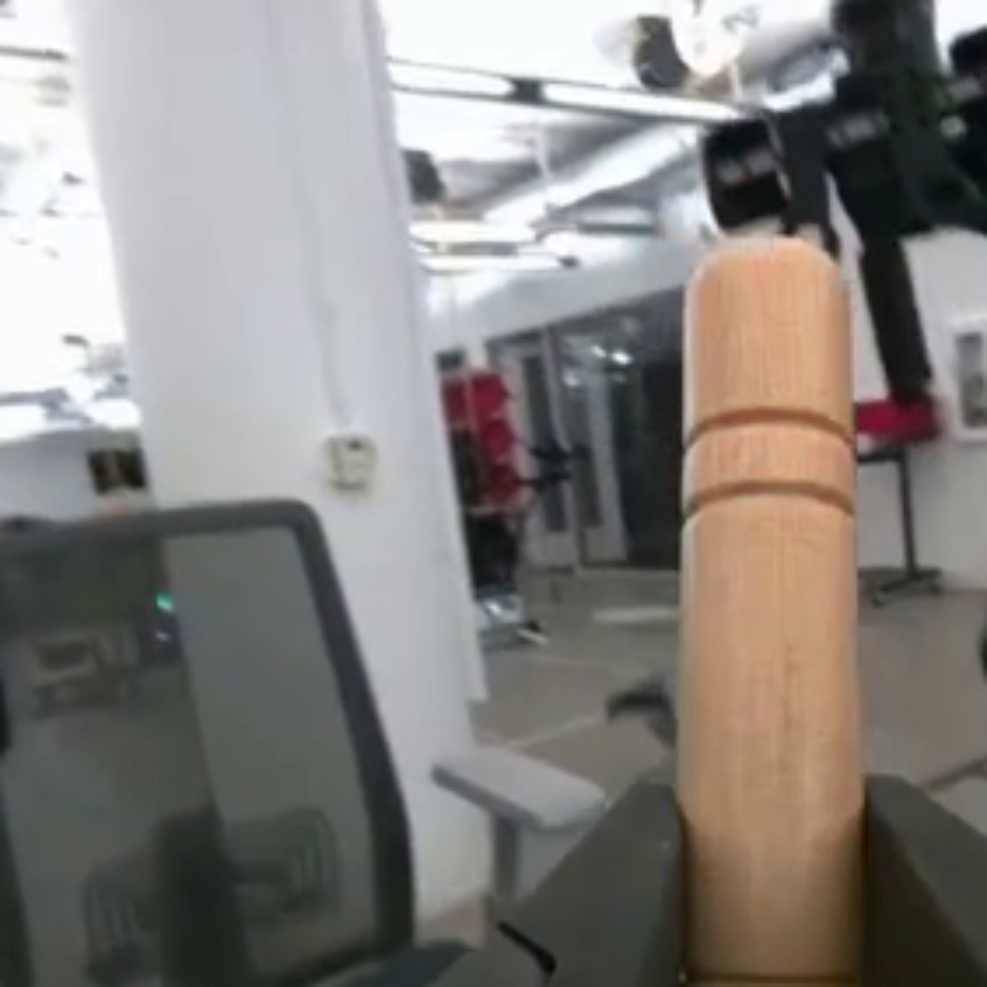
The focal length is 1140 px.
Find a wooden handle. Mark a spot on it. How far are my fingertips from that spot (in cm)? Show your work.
Where the fingertips would meet: at (762, 833), depth ≈ 10.9 cm
Wooden handle: at (775, 722), depth ≈ 9.7 cm
Ahead = object depth - fingertip depth = 9.7 - 10.9 = -1.2 cm
Right of the fingertips ≈ 0.0 cm
Down from the fingertips ≈ -1.1 cm
Total distance = √(ahead² + right² + down²) = √((-1.2)² + 0.0² + (-1.1)²) = 1.6 cm
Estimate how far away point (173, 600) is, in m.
1.325
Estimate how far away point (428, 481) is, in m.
2.876
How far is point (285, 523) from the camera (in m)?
1.426
